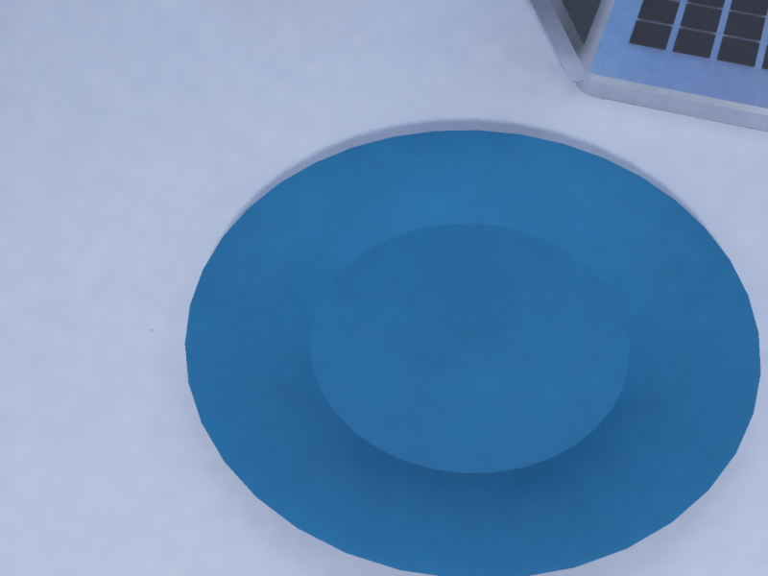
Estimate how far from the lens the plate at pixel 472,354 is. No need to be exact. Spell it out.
Forty-one centimetres
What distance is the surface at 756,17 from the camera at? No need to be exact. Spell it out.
Fifty-two centimetres
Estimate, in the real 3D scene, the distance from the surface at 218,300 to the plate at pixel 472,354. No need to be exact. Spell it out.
Nine centimetres
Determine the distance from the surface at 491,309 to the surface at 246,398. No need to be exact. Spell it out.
Ten centimetres
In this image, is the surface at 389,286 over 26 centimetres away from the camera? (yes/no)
Yes
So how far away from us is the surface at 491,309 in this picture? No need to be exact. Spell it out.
Forty-two centimetres
